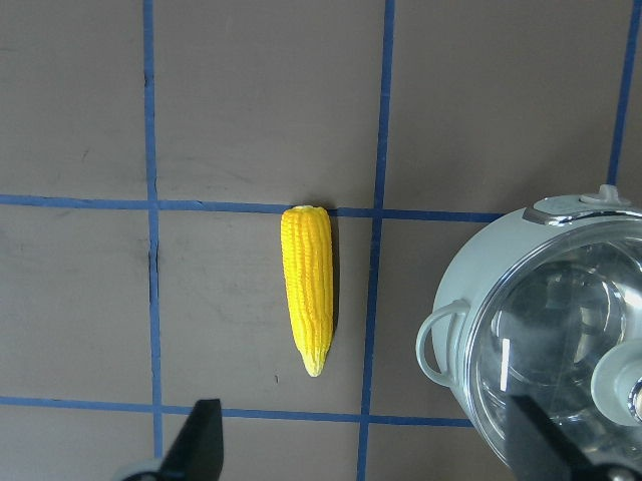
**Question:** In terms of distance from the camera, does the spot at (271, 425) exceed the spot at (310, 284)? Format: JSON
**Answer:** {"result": true}

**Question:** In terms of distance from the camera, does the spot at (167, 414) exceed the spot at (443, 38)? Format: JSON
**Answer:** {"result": true}

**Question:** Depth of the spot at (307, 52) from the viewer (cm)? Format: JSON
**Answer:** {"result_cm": 46.5}

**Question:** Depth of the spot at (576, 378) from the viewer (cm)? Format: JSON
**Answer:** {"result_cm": 44.2}

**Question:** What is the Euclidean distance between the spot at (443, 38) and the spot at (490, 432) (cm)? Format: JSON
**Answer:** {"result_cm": 36.9}

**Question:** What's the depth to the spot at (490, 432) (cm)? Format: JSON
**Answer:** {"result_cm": 38.5}

